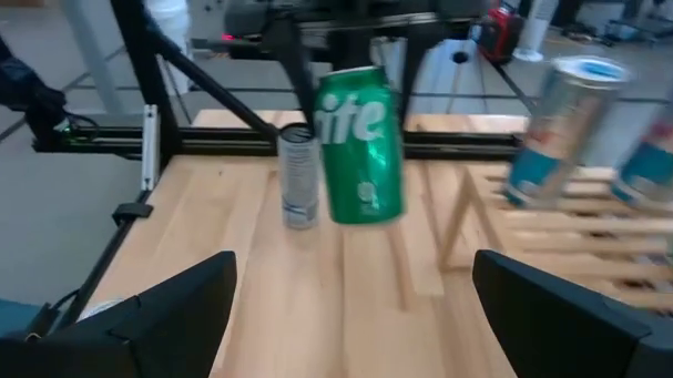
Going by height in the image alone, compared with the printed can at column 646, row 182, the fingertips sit lower.
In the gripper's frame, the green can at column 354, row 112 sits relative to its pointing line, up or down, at 0.024 meters up.
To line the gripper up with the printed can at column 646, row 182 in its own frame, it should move 0.292 meters to the right and 0.046 meters down.
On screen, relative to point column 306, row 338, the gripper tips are higher.
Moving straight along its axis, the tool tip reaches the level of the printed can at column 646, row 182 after 0.228 meters.
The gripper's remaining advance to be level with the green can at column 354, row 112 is 0.172 meters.
